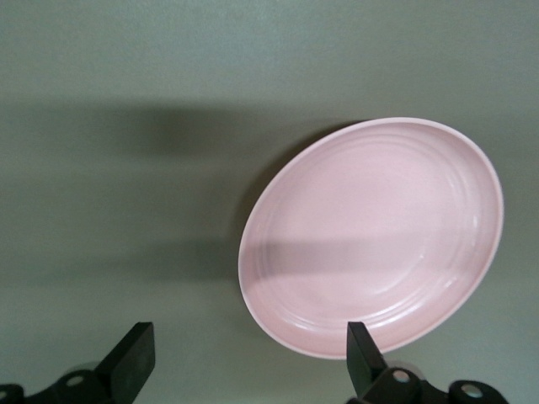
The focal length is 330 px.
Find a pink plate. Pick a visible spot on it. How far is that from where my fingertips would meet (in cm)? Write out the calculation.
Where the fingertips would meet: pixel (251, 329), depth: about 16.4 cm
Pink plate: pixel (370, 236), depth: about 25.1 cm
Ahead = object depth - fingertip depth = 25.1 - 16.4 = 8.7 cm
Right of the fingertips: about 8.6 cm
Down from the fingertips: about -3.9 cm
Straight-line distance = sqrt(ahead^2 + right^2 + down^2) = sqrt(8.7^2 + 8.6^2 + (-3.9)^2) = 12.8 cm
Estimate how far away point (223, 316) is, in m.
0.259
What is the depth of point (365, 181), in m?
0.231
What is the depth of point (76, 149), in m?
0.191
